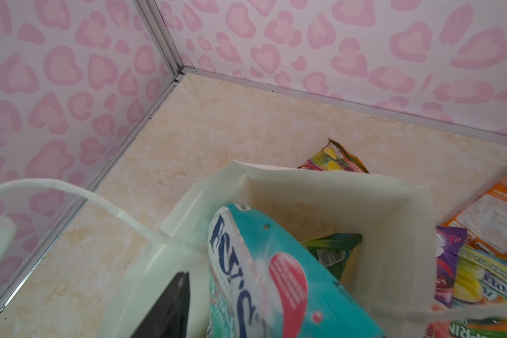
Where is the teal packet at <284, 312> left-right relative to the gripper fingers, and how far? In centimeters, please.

1.0 cm right

